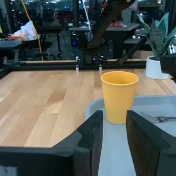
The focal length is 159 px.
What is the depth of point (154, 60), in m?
0.648
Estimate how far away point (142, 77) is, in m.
0.703
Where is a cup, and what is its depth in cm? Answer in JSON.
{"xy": [119, 97], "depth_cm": 34.3}
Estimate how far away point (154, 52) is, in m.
0.663
